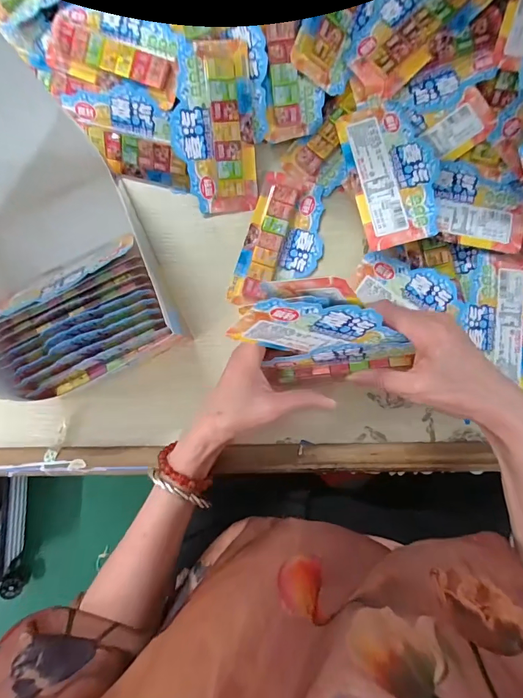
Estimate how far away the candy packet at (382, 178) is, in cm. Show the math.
Endpoints: (375, 107), (412, 242)
Actual span: about 13.4 cm
Span in pixels = sqrt((412 - 375)^2 + (242 - 107)^2) = 140 px
Focal length: about 380 px
Depth = focal length * actual span / span in pixels = 380 * 13.4 / 140 = 36.4 cm
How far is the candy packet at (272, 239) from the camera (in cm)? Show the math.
Endpoints: (291, 176), (238, 306)
Actual span: about 14.7 cm
Span in pixels = sqrt((291 - 238)^2 + (306 - 176)^2) = 140 px
Depth = focal length * actual span / span in pixels = 380 * 14.7 / 140 = 39.9 cm
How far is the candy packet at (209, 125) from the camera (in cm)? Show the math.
Endpoints: (205, 39), (218, 214)
Actual span: about 17.1 cm
Span in pixels = sqrt((218 - 205)^2 + (214 - 39)^2) = 175 px
Depth = focal length * actual span / span in pixels = 380 * 17.1 / 175 = 37.1 cm
